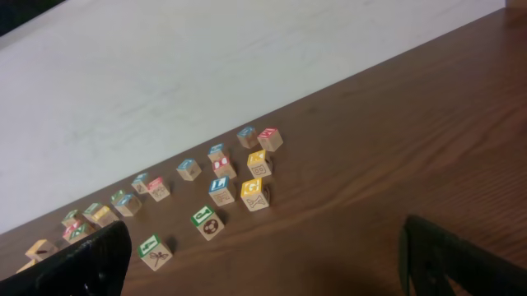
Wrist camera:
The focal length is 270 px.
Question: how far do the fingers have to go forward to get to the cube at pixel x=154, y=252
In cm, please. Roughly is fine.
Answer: 19 centimetres

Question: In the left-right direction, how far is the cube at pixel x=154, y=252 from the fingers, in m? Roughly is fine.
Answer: 0.14 metres to the left

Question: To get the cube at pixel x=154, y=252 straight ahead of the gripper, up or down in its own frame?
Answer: down

